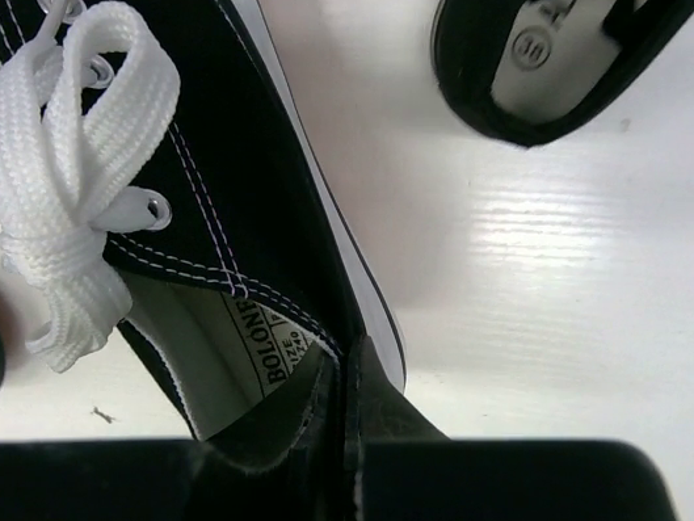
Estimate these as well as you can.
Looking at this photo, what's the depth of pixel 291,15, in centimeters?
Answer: 19.7 cm
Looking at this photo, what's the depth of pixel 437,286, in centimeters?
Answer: 23.1 cm
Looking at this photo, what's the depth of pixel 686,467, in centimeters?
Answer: 25.4 cm
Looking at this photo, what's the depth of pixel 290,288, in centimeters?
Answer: 14.4 cm
